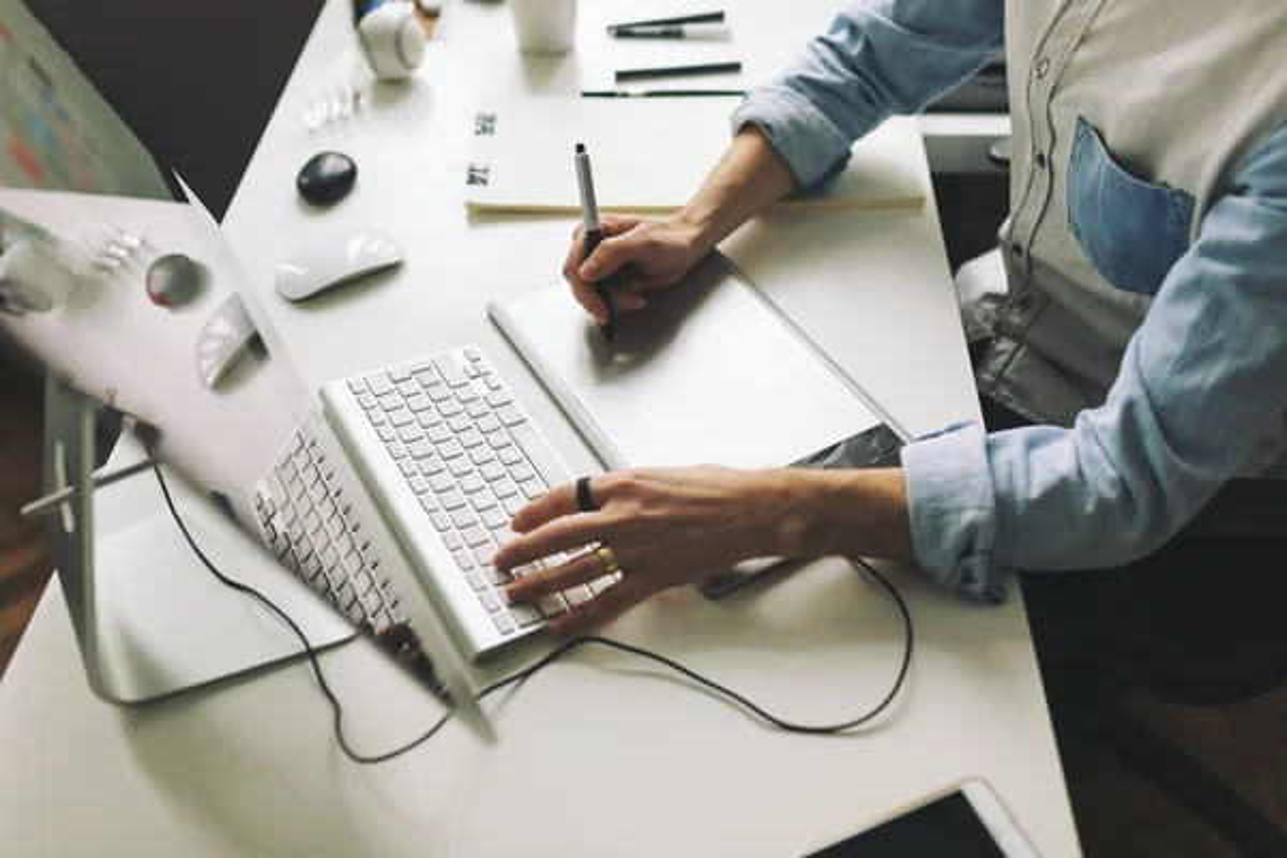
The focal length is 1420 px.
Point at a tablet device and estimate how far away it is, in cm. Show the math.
Position in the image: (700, 382)
Edge pixels: (494, 318), (901, 442)
Apparent size = √((901 - 494)² + (442 - 318)²) = 425 px
Actual size ≈ 30.6 cm
Distance = focal length × actual size / apparent size = 1420 × 30.6 / 425 = 102.2 cm
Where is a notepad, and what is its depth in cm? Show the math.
Position in the image: (651, 157)
Edge pixels: (470, 153), (916, 170)
Apparent size = √((916 - 470)² + (170 - 153)²) = 446 px
Actual size ≈ 38.6 cm
Distance = focal length × actual size / apparent size = 1420 × 38.6 / 446 = 122.9 cm
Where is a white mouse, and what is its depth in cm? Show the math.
Position in the image: (335, 262)
Edge pixels: (277, 282), (395, 243)
Apparent size = √((395 - 277)² + (282 - 243)²) = 124 px
Actual size ≈ 9.8 cm
Distance = focal length × actual size / apparent size = 1420 × 9.8 / 124 = 112.2 cm
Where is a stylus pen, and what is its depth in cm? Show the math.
Position in the image: (593, 234)
Edge pixels: (580, 144), (610, 342)
Apparent size = √((610 - 580)² + (342 - 144)²) = 200 px
Actual size ≈ 15.0 cm
Distance = focal length × actual size / apparent size = 1420 × 15.0 / 200 = 106.5 cm
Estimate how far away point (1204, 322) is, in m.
0.863
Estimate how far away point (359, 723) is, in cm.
86.1
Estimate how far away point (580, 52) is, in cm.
138.2
